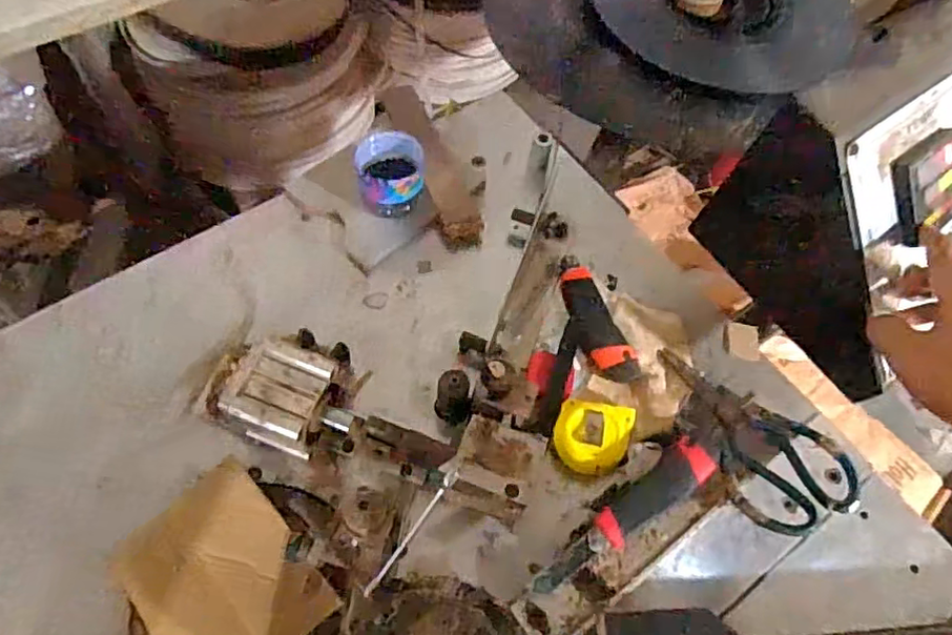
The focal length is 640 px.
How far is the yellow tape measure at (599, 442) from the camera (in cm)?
61.8
